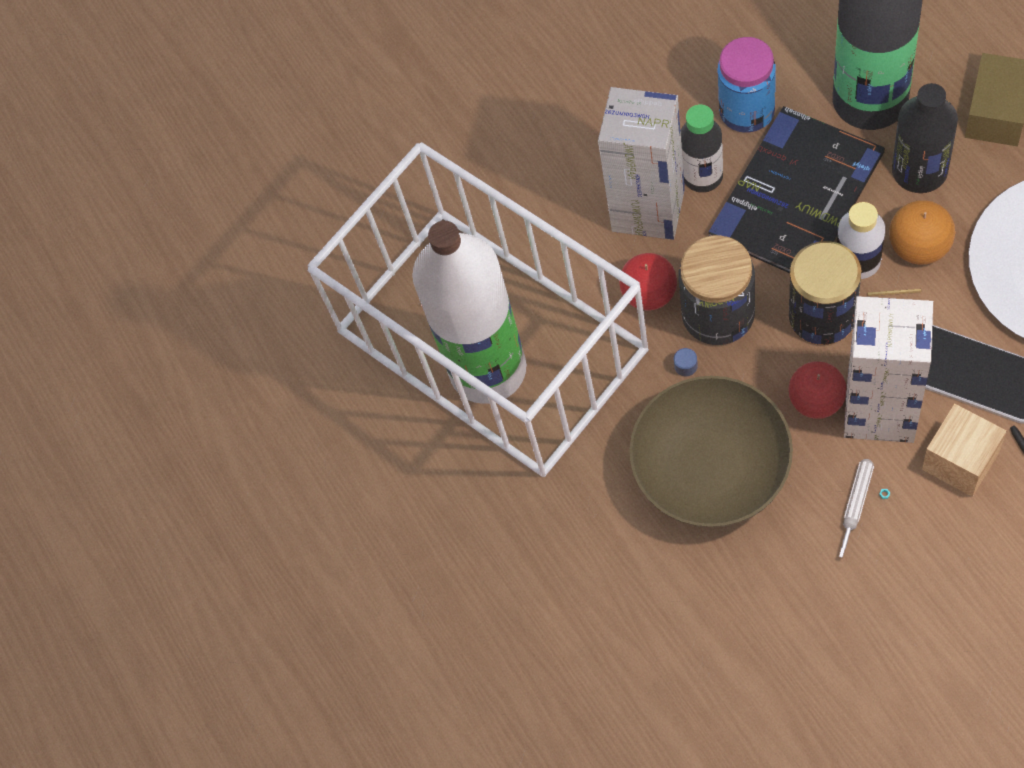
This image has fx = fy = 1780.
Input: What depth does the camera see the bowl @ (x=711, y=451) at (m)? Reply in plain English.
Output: I'd estimate 1.93 metres.
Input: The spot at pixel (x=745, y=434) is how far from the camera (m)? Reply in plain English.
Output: Estimated at 1.93 metres.
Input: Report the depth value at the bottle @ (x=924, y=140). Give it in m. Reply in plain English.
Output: It's about 1.93 metres away.
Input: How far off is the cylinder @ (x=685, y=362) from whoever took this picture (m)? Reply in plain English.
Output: It's 1.95 metres away.
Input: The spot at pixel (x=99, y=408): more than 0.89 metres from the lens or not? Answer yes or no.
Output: yes
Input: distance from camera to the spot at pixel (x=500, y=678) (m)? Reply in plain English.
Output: Close to 1.86 metres.
